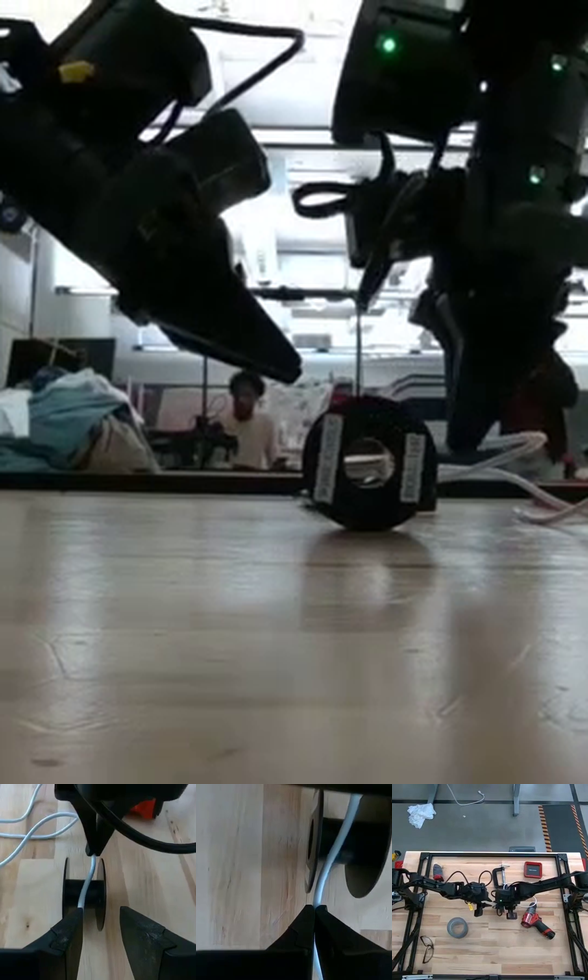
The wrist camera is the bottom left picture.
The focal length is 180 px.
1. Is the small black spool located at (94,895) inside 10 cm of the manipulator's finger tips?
Yes
